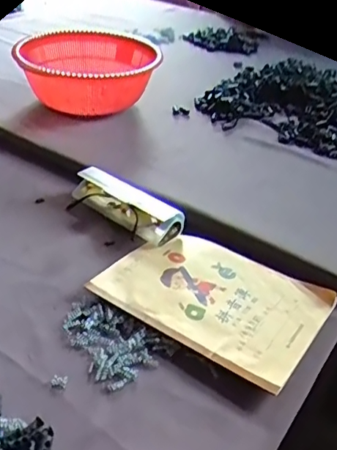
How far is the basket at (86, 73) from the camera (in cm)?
86.1
